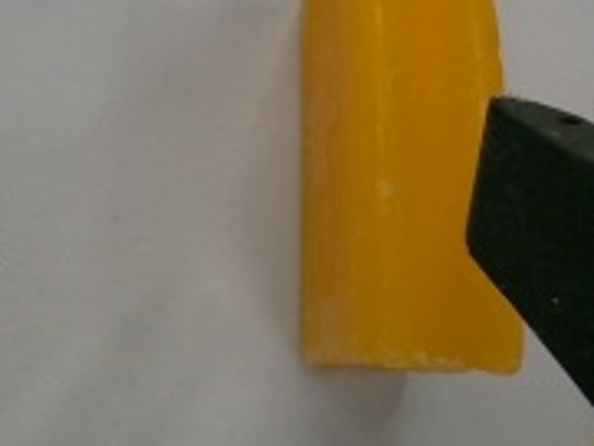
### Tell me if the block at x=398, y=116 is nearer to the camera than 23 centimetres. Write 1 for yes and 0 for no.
1

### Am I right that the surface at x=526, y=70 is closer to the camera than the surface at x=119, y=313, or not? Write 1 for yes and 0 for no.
0

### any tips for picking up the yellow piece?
Grip it gently across its long sides and stay clear of the rough, chipped end.

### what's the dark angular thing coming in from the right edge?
probably a gripper finger

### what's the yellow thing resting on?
a plain off-white surface

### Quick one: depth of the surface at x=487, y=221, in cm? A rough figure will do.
~11 centimetres

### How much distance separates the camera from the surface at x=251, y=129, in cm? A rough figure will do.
~20 centimetres

